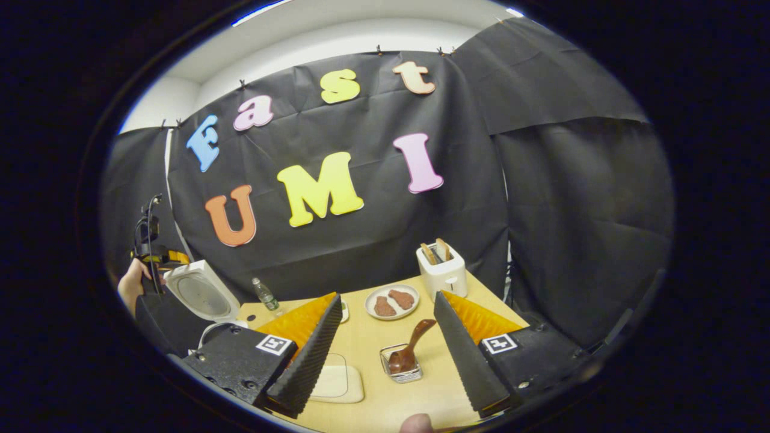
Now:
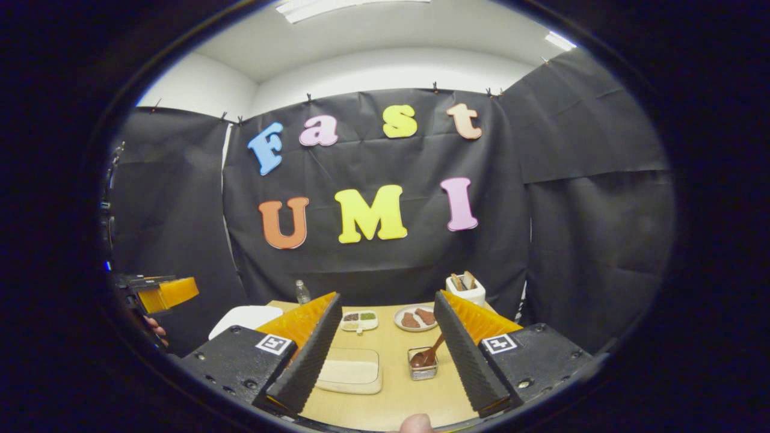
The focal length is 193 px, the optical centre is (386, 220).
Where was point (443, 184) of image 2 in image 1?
[396, 143]
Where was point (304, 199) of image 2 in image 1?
[246, 187]
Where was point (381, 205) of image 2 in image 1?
[328, 176]
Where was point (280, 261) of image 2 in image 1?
[237, 260]
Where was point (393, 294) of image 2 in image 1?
[362, 275]
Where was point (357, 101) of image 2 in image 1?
[291, 76]
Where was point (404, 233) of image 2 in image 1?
[360, 204]
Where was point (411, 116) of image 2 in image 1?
[352, 79]
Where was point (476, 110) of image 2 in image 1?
[427, 67]
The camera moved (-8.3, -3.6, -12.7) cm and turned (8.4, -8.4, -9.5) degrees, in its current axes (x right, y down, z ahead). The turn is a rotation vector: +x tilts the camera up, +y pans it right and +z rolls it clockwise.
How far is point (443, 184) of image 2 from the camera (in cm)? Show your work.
In image 1: (396, 143)
Lens distortion: too large to triangulate
Depth ≈ 100.0 cm
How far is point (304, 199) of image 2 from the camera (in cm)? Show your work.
In image 1: (246, 187)
Lens distortion: too large to triangulate
Depth ≈ 100.3 cm
